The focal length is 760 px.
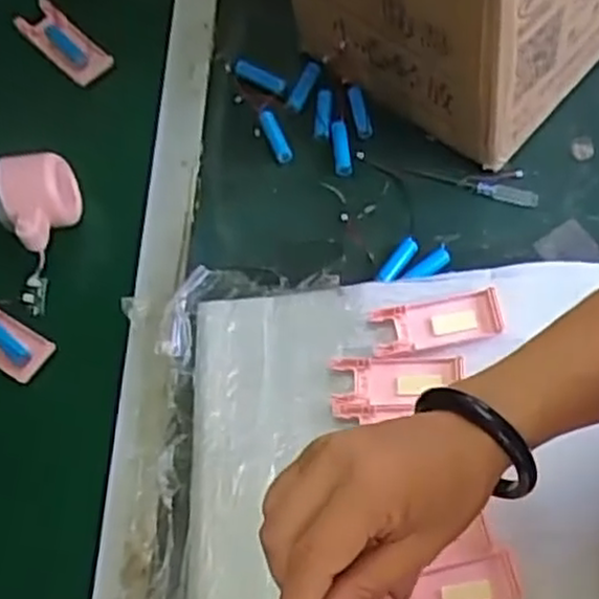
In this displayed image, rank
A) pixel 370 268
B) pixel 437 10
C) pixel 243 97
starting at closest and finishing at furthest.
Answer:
pixel 437 10, pixel 370 268, pixel 243 97

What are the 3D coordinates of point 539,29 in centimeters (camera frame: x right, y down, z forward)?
(18.2, -19.9, 58.7)

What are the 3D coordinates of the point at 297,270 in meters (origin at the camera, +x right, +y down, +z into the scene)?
(0.002, -0.022, 0.666)

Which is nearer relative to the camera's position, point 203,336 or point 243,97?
point 203,336

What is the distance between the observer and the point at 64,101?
78.5cm

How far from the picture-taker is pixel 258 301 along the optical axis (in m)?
0.632

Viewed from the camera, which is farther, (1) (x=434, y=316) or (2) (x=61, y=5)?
(2) (x=61, y=5)

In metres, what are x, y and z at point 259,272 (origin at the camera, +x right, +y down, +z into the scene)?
(-0.030, -0.019, 0.664)

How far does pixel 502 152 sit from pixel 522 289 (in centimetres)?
13.5

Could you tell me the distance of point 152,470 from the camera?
1.934 feet

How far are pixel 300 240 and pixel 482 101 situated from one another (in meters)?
0.188

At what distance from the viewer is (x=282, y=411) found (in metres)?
0.592

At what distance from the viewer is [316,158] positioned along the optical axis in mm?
715

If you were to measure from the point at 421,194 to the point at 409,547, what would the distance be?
429 millimetres

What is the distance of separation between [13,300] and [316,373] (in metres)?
0.261

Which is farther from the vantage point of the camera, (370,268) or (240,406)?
(370,268)

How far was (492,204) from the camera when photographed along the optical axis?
2.171ft

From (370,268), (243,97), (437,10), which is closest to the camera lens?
(437,10)

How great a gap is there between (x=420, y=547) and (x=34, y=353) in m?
0.441

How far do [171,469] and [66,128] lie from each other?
0.341 meters

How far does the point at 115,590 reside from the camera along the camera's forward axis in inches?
21.79

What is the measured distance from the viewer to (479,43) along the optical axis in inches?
22.37

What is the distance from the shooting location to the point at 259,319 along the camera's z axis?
2.052ft
